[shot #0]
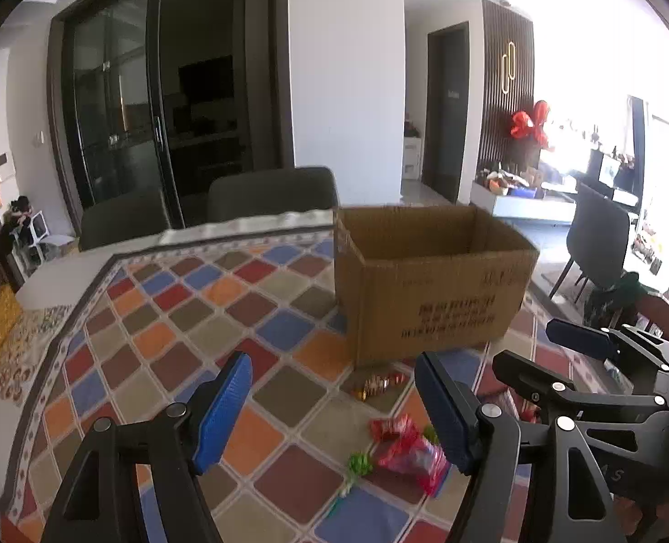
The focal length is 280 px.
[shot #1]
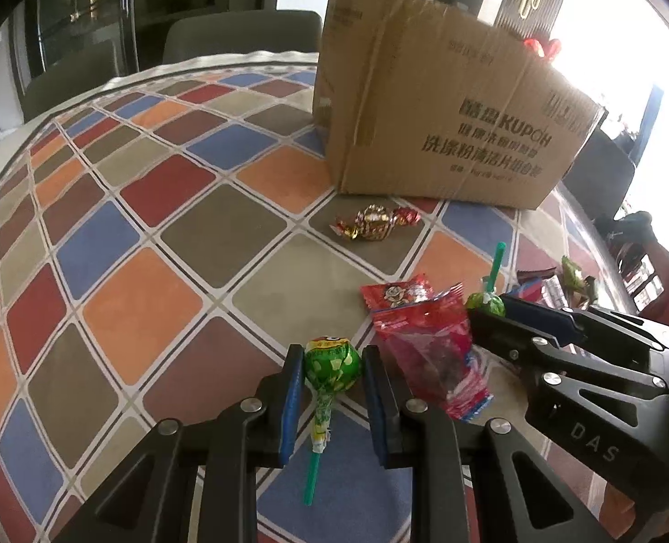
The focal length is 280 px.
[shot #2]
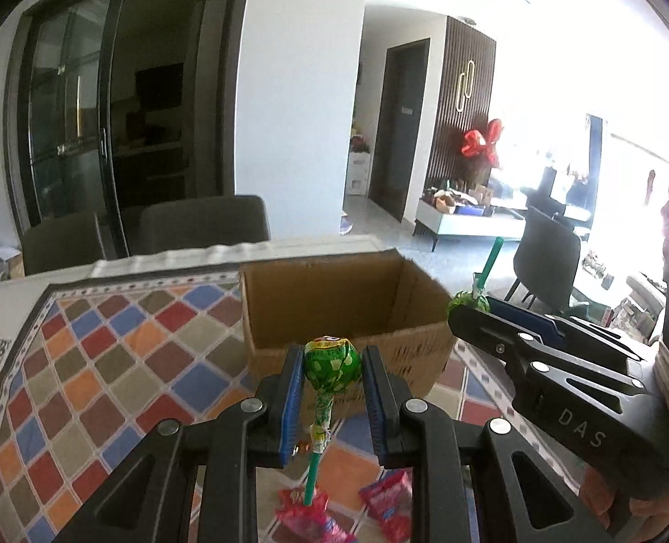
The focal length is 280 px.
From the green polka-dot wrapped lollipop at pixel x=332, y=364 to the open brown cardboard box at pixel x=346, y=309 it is 0.301m.
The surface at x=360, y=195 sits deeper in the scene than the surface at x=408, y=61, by 1.252m.
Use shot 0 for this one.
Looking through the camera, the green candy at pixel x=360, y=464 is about 0.210m away.
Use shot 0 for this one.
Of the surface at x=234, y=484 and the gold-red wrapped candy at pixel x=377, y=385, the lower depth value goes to the surface at x=234, y=484.
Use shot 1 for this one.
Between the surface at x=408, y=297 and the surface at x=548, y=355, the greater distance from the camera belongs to the surface at x=408, y=297.
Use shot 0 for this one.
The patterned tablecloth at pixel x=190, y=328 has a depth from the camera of 0.385m.
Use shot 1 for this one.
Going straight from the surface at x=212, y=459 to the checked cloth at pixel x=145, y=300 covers 0.121m.
